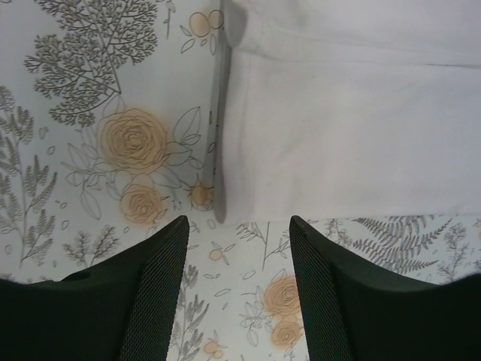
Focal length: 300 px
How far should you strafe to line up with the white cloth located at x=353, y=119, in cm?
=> Maybe 8.1 centimetres to the right.
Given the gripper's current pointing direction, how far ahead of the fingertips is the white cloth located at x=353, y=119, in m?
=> 0.087 metres forward.
